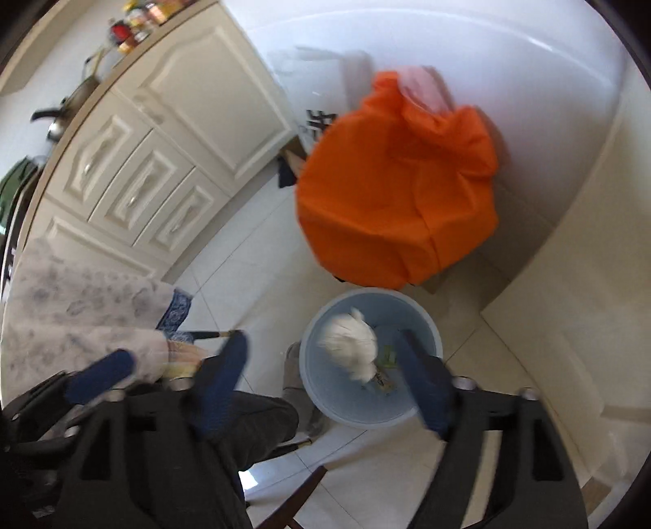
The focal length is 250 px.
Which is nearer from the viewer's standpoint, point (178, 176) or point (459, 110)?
point (459, 110)

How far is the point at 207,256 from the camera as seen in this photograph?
0.992m

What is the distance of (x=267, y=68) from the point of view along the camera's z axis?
648mm

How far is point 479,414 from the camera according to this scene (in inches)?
2.08

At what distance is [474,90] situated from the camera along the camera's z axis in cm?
24.1

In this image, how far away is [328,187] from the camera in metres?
0.385

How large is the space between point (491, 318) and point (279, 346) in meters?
0.602

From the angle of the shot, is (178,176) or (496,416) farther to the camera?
(178,176)

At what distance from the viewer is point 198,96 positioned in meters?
0.588

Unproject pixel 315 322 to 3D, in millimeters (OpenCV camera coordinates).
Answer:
(-6, 97, 438)

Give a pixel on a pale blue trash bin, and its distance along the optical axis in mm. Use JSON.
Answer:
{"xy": [427, 330], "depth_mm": 371}

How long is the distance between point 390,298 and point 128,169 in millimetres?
840

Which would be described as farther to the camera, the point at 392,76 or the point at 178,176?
the point at 178,176

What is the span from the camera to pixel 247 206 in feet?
3.287

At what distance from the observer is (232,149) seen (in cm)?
80.6

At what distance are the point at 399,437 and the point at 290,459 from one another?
333mm

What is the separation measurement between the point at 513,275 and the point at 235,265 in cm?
91.7

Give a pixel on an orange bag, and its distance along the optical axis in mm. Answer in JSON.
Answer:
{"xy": [399, 191], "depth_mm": 374}

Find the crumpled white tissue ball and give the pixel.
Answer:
[352, 350]

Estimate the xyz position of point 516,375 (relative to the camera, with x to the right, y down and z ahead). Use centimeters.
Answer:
(51.7, 28.5, 46.1)
